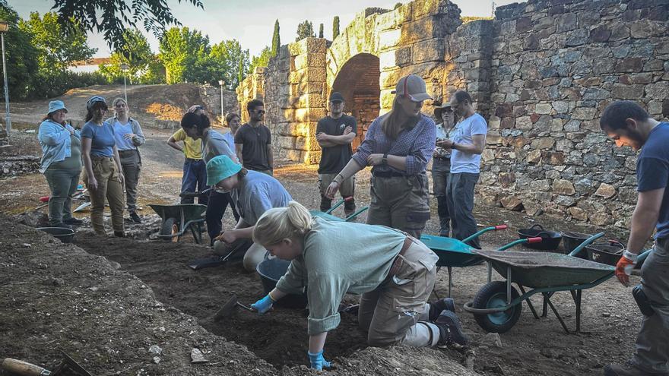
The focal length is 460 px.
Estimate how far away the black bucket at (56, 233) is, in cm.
482.4
